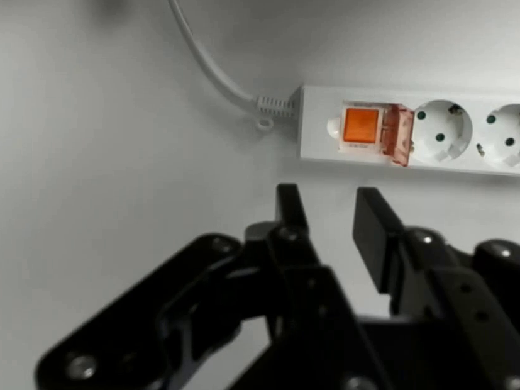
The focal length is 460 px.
(1) Would you be wrong to say the white power strip is in neither the centre nor the left of the picture? Format: JSON
Solution: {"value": "no"}
(2) Which border of the frame, right or left, lies nearest the white power strip? Format: JSON
Solution: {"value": "right"}
(3) If I flick the orange switch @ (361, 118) sideways toward whichever left-or-right border of the image is closest, does it go right or left? Format: JSON
Solution: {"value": "right"}
